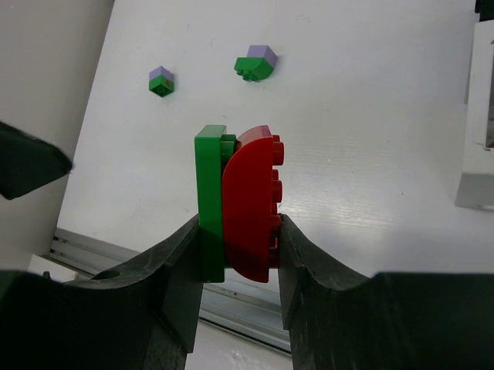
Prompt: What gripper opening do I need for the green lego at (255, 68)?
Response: Close to 0.03 meters.

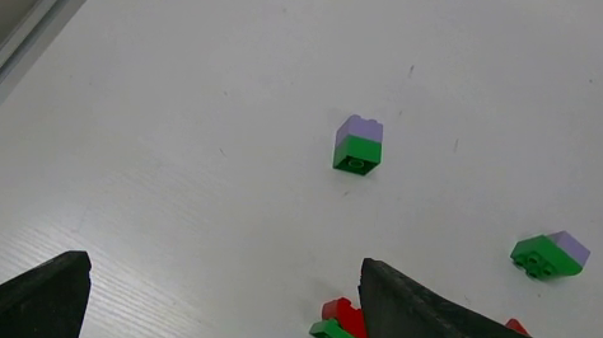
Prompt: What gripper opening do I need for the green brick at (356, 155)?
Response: Close to 0.04 meters.

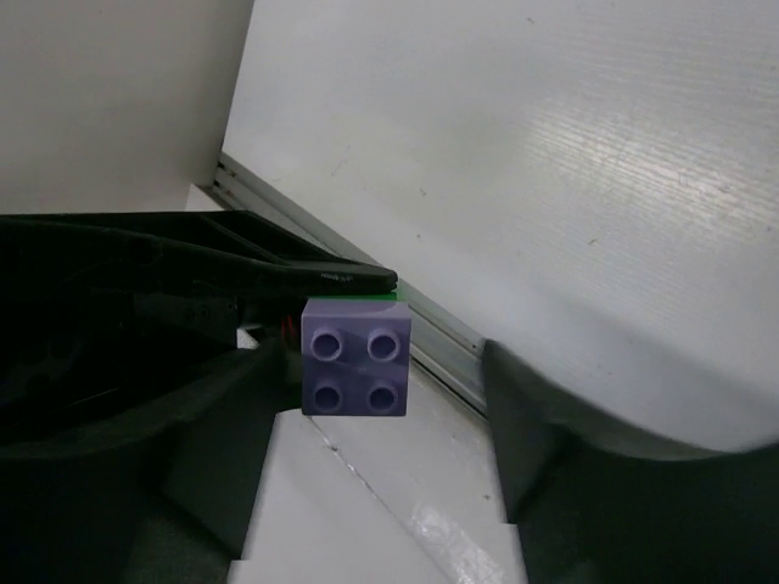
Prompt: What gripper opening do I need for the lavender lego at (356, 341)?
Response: Close to 0.03 meters.

